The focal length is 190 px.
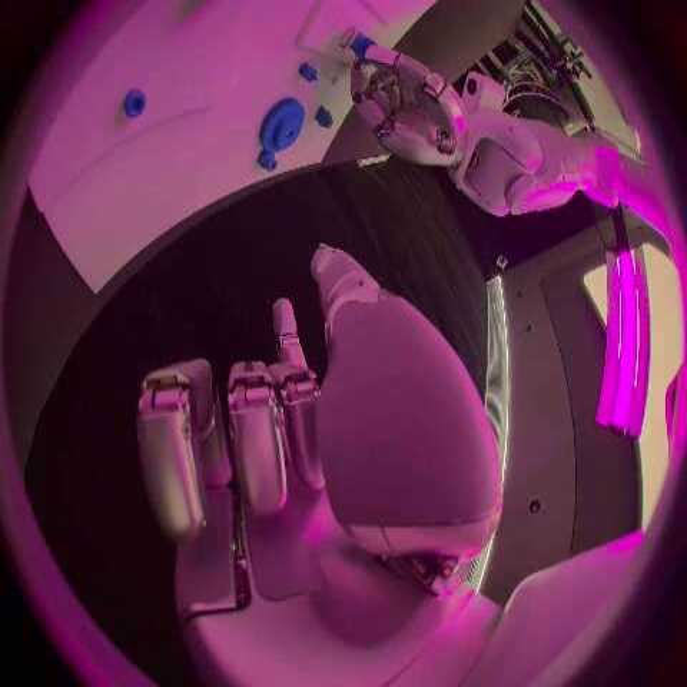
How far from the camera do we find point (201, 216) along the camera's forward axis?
19.2cm

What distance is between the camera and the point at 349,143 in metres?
0.34

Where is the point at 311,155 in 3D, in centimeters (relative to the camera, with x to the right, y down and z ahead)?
(-4.9, -26.9, 27.8)

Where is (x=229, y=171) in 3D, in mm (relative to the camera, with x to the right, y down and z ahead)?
(-130, -165, 172)

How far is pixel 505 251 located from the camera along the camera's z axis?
78.62 inches

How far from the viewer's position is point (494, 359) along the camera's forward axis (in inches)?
62.21

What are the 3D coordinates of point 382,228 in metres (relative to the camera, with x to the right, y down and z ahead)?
(0.248, -0.524, 0.999)

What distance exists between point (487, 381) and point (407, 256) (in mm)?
1286

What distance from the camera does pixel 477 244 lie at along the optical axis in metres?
2.15

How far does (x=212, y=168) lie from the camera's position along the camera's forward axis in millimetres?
148

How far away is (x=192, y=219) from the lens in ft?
0.59

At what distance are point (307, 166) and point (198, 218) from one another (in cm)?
21.4

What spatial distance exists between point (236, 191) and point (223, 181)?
0.04 meters

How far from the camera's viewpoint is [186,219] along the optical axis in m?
0.17

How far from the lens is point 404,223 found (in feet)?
3.87
